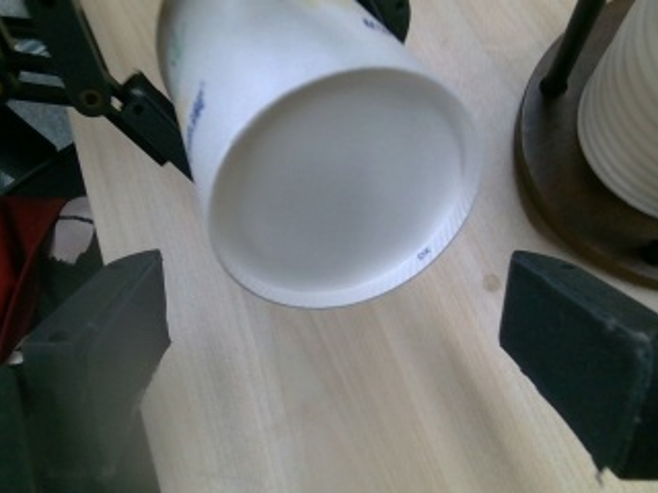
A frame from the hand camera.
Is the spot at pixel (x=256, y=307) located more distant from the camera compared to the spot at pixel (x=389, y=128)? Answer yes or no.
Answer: yes
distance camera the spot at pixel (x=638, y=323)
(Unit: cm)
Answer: 6.8 cm
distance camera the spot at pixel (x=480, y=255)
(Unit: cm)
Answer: 16.7 cm
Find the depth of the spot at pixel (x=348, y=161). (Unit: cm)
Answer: 8.3 cm
